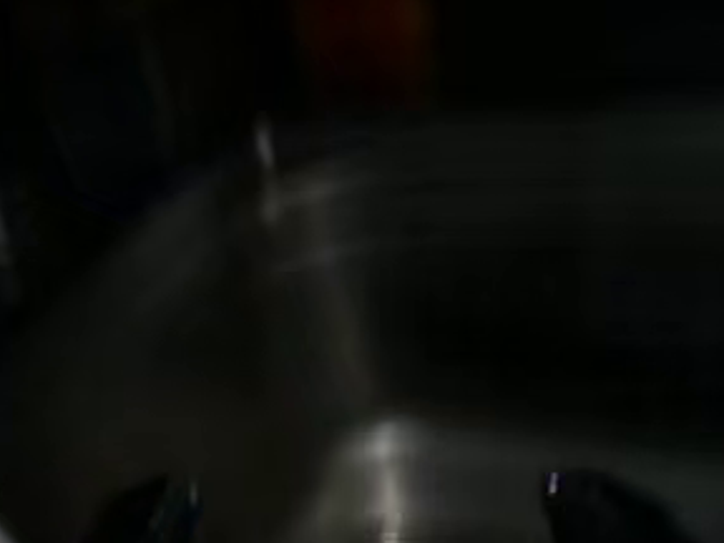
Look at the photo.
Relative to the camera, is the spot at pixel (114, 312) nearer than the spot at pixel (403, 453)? yes
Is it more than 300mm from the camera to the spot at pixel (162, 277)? yes
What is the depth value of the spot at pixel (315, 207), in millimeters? 567
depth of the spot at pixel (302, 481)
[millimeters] 568
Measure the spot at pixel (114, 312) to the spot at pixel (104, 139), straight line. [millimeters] 126
